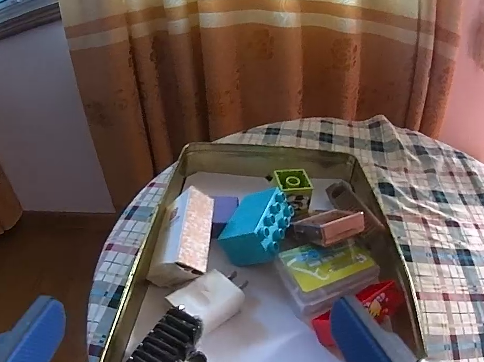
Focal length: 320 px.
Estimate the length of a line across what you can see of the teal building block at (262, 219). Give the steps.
Physical size ≈ 7.3 cm
Edges: (235, 265), (280, 191)
Size in the image = √((280 - 235)² + (265 - 191)²) = 87 px
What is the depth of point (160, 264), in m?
0.23
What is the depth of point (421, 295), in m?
0.23
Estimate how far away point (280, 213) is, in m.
0.27
